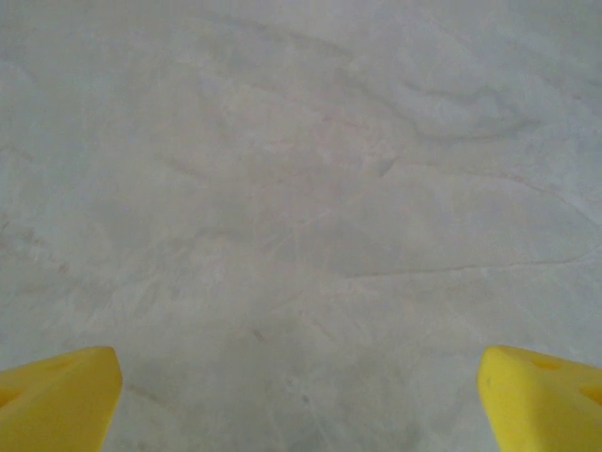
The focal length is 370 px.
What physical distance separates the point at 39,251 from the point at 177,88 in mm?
89

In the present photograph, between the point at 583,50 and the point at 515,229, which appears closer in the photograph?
the point at 515,229

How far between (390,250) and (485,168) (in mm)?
62

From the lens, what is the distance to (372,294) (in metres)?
0.144

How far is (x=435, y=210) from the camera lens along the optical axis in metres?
0.158

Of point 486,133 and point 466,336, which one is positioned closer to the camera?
point 466,336

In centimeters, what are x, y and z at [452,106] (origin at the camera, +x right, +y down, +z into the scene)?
(7.5, -5.8, 17.6)

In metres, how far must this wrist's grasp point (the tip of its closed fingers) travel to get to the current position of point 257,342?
0.045

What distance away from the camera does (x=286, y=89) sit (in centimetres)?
17.1

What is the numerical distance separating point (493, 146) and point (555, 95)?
0.164ft

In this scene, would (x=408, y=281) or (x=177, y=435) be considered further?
(x=408, y=281)

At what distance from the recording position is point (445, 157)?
16.7cm

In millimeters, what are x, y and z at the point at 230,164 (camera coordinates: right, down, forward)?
(-27, -27, 156)

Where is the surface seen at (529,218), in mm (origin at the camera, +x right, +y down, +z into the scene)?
(102, -4, 160)

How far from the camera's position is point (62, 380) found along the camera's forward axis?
7.2 centimetres

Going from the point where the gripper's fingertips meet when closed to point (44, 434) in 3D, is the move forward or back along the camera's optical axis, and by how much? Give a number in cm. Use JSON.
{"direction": "back", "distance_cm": 2.5}

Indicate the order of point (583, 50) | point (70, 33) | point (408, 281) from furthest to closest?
point (583, 50) > point (70, 33) > point (408, 281)

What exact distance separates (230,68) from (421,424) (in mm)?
168

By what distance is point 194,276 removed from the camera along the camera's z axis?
0.459ft

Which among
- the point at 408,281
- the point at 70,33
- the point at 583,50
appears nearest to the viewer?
the point at 408,281

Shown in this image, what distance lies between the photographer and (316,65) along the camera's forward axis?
0.177 meters

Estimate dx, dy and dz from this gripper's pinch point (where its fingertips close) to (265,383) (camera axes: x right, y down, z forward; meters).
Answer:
(-0.011, 0.020, 0.037)

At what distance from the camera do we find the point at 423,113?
0.173 m

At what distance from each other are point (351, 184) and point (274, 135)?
0.132 feet

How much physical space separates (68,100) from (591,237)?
236 mm

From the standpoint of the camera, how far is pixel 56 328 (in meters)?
0.130

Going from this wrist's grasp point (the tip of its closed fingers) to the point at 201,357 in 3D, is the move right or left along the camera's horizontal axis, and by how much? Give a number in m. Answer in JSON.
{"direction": "left", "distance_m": 0.034}
